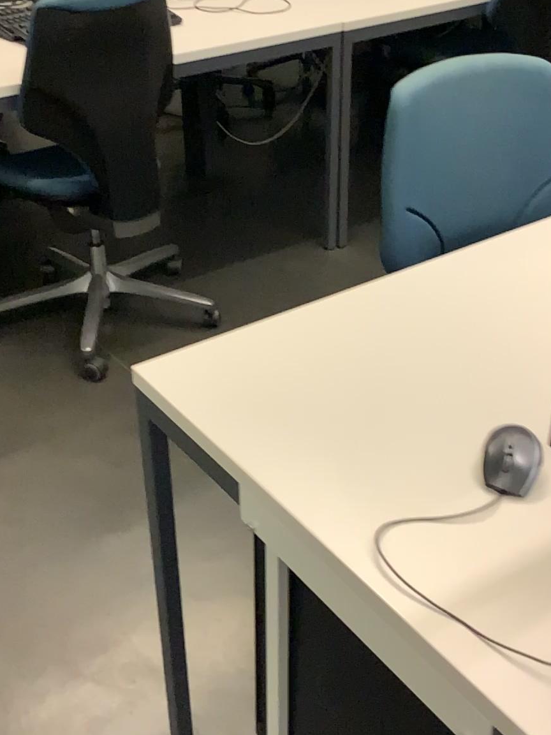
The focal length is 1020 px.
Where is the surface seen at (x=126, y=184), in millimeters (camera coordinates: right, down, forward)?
(-376, -464, 2568)

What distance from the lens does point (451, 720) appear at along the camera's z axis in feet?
3.17

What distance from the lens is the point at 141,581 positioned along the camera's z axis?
2053 millimetres

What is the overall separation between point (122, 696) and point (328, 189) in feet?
5.92

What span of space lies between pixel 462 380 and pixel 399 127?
562mm

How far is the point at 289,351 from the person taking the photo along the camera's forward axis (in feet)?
4.53

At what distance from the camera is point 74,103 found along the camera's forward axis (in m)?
2.42

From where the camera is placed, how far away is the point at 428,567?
1029 mm

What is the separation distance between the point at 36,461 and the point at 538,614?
163cm

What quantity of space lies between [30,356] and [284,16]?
4.12 feet

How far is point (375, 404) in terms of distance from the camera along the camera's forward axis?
4.18 ft

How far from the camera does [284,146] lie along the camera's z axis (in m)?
4.08

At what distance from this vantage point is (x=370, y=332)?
142cm

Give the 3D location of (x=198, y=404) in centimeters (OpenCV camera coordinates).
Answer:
(-10, 5, 129)

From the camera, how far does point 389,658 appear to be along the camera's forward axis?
1018mm

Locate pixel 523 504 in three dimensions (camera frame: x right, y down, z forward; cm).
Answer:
(27, 15, 111)

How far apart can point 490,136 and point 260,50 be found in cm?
119
